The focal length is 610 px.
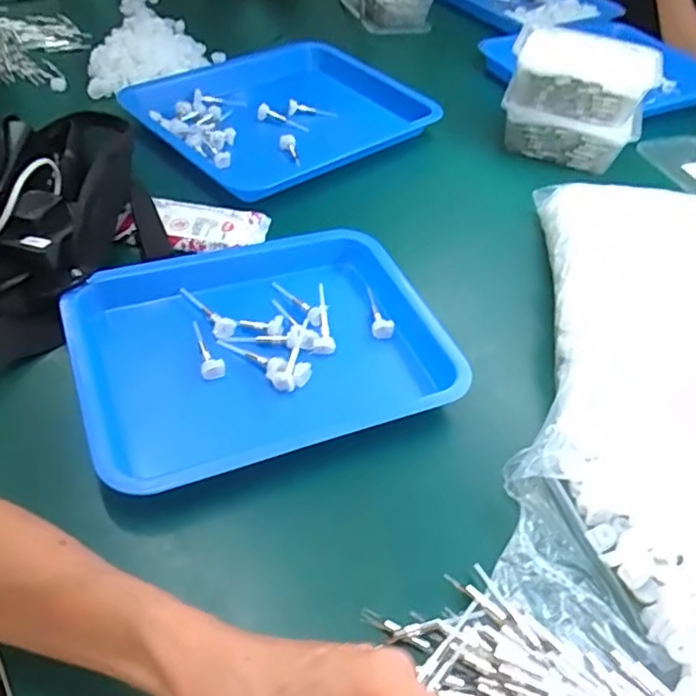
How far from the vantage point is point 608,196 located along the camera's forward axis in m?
0.621

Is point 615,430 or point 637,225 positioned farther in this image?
point 637,225

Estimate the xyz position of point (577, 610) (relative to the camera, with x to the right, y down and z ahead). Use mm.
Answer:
(147, 168, 379)

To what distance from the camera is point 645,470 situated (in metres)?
0.453

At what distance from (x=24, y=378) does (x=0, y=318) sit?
0.213 ft

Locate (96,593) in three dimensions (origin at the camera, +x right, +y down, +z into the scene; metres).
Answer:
(-0.107, 0.104, 0.253)

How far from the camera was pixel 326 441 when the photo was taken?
42.5 cm

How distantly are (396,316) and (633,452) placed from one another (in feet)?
0.721

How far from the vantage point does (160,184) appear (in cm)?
61.1

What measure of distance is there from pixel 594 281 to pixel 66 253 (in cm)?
46.1

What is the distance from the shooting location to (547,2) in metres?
1.225

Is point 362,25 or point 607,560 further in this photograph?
point 362,25

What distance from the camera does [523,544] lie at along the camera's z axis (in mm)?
403

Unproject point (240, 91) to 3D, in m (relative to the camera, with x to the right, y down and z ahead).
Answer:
(-0.141, -0.337, 0.818)

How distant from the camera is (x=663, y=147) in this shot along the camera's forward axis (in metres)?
0.856

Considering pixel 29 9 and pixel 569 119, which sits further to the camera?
pixel 29 9

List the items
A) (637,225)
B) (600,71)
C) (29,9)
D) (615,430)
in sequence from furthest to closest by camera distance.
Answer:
(29,9) > (600,71) > (637,225) > (615,430)

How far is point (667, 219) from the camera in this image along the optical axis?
23.73 inches

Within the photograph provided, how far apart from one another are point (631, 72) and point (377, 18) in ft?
1.659

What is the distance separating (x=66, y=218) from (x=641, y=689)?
0.546 meters

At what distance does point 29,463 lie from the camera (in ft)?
1.625

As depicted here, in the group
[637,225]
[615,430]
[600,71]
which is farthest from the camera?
[600,71]

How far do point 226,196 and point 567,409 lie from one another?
1.304 feet
